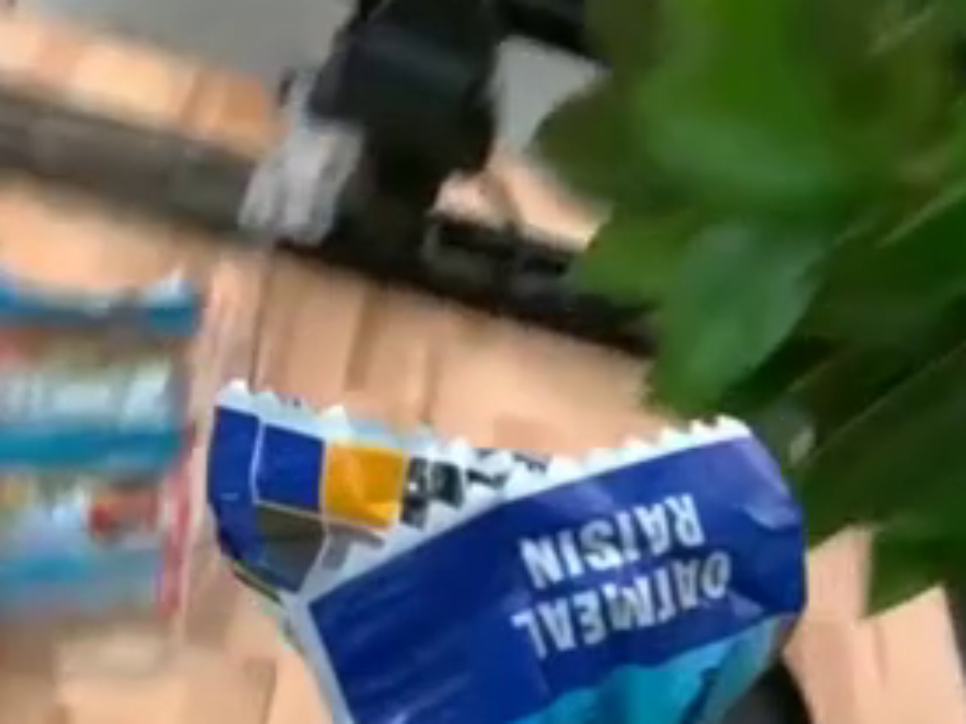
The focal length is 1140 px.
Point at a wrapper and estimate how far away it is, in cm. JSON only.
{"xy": [540, 620], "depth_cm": 7.1}
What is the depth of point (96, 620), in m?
0.49
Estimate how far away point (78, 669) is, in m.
0.48
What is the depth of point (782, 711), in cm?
44.4
